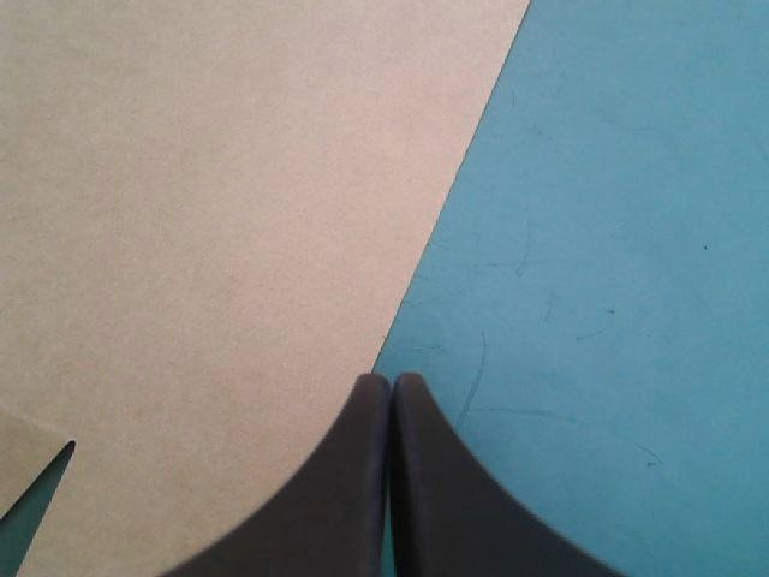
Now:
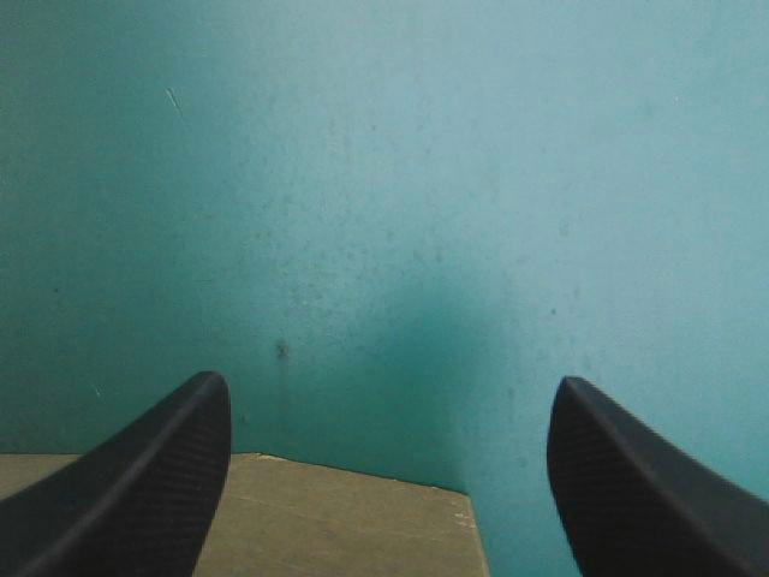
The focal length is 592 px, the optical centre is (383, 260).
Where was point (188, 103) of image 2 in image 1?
out of view
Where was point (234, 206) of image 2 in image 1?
out of view
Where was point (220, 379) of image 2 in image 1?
on the gripper
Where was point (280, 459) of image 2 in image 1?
out of view
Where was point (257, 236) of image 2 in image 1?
out of view
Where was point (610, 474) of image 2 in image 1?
on the gripper
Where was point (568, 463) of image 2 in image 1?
on the gripper
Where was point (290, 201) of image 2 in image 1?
out of view
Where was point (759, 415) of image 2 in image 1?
out of view
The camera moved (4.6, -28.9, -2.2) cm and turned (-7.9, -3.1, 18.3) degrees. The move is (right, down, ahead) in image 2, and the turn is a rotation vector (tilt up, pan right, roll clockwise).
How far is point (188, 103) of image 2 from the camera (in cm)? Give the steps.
Same point in image 1: out of view, so can't triangulate
Depth by eye ≈ 30.7 cm
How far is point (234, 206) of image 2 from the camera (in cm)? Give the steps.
Same point in image 1: out of view, so can't triangulate
Depth by eye ≈ 30.2 cm
